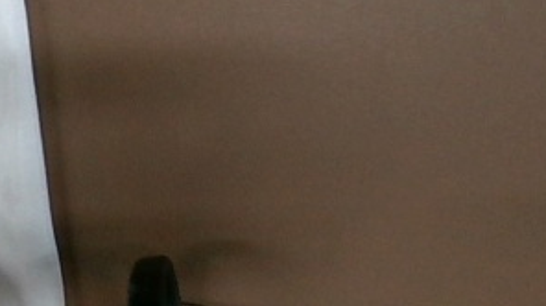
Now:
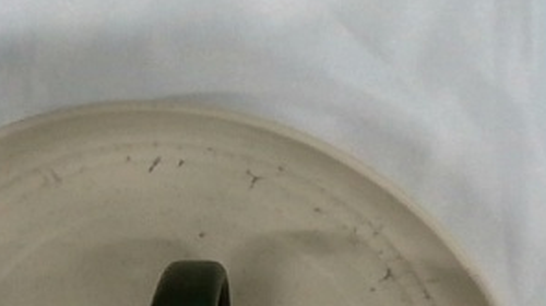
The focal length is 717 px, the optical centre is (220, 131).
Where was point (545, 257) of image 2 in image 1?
[40, 296]
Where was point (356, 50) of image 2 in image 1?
out of view
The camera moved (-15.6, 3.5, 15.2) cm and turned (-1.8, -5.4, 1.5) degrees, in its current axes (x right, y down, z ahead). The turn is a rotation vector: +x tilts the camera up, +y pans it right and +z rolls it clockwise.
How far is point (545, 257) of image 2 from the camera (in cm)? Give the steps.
Same point in image 1: (40, 296)
Lens distortion: small
Corrected for the turn = (40, 296) rotated by (1.8, 5.4, -1.5) degrees = (115, 273)
Disparity in x = 115 - 545 = -430 px
Pixels from centre = 115 - 220 = -105 px
Depth = (focal length * move right - pixels from centre * move ahead) / disparity = (717 * (-15.6) - (-105) * 15.2) / (-430) = (-11185.2 - (-1596)) / (-430) = -9589.2 / (-430) = 22.3 cm
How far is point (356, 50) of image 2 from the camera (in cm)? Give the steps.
Same point in image 1: out of view, so can't triangulate
Depth ~ 21.7 cm
